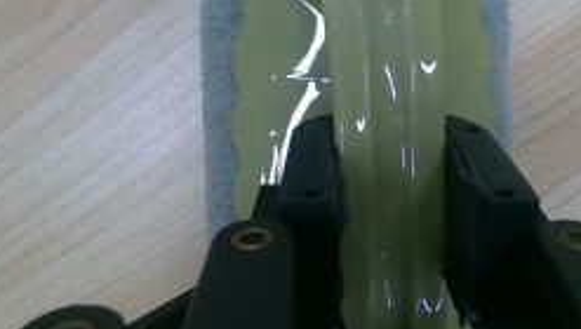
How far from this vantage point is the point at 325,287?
0.262 feet

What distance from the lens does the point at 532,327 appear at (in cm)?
7.3

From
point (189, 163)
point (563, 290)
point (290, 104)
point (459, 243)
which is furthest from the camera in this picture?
point (189, 163)

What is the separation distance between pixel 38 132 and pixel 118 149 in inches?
1.05

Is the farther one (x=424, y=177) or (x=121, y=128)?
(x=121, y=128)

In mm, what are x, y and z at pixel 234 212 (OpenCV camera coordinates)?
(-15, 13, 139)

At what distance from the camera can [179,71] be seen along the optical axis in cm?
16.6

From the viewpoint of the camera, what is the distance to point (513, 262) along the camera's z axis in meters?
0.076

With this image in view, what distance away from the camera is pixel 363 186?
90 mm

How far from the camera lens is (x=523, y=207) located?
0.073 metres

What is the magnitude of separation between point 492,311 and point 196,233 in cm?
11.0

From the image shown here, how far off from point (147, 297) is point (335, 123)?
11.2cm

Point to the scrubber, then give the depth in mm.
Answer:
(361, 99), 89 mm

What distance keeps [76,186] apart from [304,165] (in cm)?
11.4

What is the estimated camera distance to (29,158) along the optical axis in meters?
0.174

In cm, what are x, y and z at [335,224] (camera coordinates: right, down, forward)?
(0.7, 0.9, 8.0)

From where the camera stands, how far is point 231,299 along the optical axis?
6.2 centimetres

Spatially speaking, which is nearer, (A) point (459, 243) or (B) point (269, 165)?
(A) point (459, 243)
